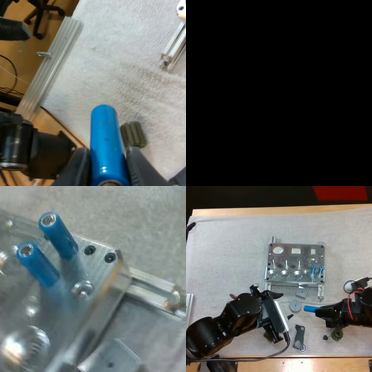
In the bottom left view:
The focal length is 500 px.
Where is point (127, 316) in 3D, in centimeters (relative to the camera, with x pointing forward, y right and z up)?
(47.3, 3.2, -3.5)

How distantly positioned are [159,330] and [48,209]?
20.1 centimetres

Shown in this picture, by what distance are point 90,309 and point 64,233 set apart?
0.224ft

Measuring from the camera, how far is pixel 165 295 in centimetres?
44.8

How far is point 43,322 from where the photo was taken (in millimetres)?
431

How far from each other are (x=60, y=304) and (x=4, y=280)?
0.207 ft

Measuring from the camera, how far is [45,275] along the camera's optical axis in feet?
1.424

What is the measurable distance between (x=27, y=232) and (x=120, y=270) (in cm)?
10.1

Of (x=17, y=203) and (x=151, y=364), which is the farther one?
(x=17, y=203)

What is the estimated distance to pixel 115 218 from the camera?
0.533 metres

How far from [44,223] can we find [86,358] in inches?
4.73

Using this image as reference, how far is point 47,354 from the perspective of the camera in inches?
16.37

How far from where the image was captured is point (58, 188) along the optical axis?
0.580 m

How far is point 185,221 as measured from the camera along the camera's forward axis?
502mm

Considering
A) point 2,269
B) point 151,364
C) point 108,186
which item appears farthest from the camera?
point 108,186

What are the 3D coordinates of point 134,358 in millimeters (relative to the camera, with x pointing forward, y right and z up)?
(419, 34, -66)

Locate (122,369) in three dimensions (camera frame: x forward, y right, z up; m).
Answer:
(0.418, 0.024, -0.074)

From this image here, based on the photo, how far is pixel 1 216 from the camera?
0.507m

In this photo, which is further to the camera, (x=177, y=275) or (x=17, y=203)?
(x=17, y=203)

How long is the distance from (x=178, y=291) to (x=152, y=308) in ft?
0.109

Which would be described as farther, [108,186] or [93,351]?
[108,186]

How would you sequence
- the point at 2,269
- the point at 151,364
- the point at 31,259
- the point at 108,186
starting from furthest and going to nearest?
1. the point at 108,186
2. the point at 2,269
3. the point at 151,364
4. the point at 31,259

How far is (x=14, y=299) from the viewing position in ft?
1.479
